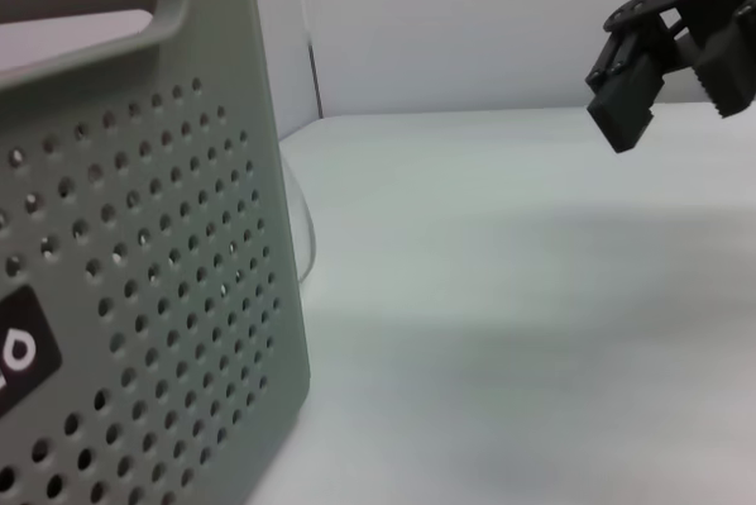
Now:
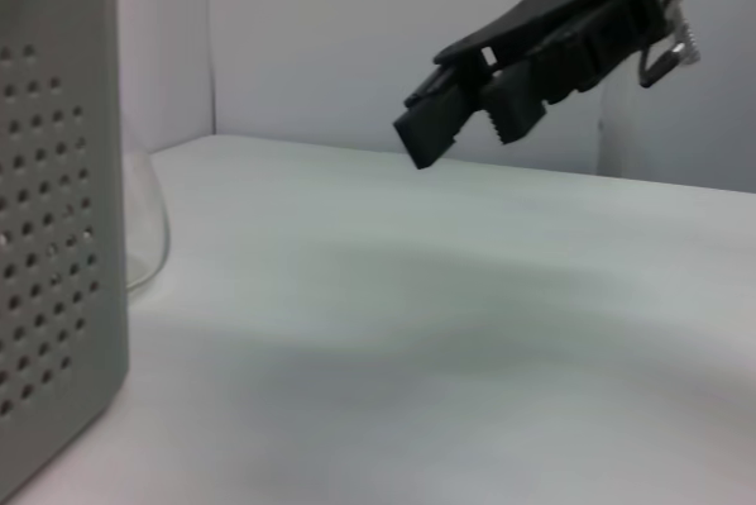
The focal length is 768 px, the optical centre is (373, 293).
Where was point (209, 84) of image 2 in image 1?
[311, 68]
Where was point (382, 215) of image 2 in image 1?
[515, 178]
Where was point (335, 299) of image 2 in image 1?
[490, 276]
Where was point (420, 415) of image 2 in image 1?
[615, 392]
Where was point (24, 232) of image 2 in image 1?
[215, 265]
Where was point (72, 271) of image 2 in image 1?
[257, 293]
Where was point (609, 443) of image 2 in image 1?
out of view
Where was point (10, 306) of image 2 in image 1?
[213, 339]
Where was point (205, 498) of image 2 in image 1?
[417, 502]
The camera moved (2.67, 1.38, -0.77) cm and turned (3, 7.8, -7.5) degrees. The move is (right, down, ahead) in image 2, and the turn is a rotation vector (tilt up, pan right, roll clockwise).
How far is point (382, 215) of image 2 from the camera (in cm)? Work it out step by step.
Same point in image 1: (515, 178)
Lens distortion: small
Without the rotation = (515, 178) rotated by (-3, -7.8, 7.5) degrees = (419, 233)
Parallax in x = 419 - 382 = 37 px
Pixels from centre = 419 - 373 = 46 px
Depth = (focal length * move right - pixels from centre * move ahead) / parallax = (768 * 2.67 - 46 * (-0.77)) / 37 = (2050.56 - (-35.42)) / 37 = 2085.98 / 37 = 56.4 cm
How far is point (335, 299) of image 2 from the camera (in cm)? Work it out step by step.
Same point in image 1: (490, 276)
Lens distortion: small
Without the rotation = (490, 276) rotated by (-3, -7.8, 7.5) degrees = (383, 325)
Parallax in x = 383 - 335 = 48 px
Pixels from centre = 383 - 373 = 10 px
Depth = (focal length * move right - pixels from centre * move ahead) / parallax = (768 * 2.67 - 10 * (-0.77)) / 48 = (2050.56 - (-7.7)) / 48 = 2058.26 / 48 = 42.9 cm
